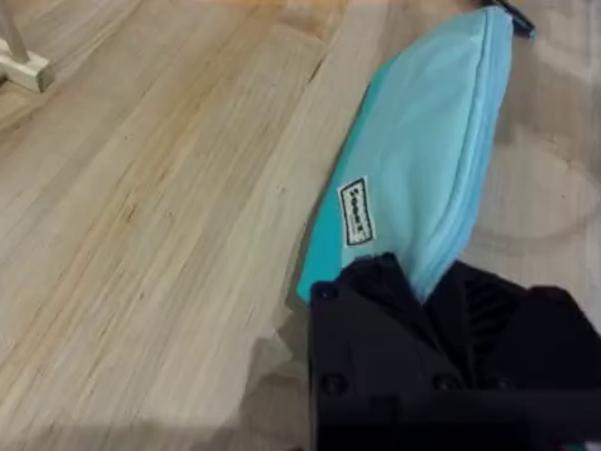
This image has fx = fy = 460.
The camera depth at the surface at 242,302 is 25 cm.
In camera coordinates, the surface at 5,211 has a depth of 24 cm.
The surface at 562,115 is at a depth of 38 cm.
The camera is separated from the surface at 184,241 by 26 cm.
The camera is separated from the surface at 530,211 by 32 cm.
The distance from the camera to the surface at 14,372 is 21 cm.
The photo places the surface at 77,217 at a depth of 25 cm.
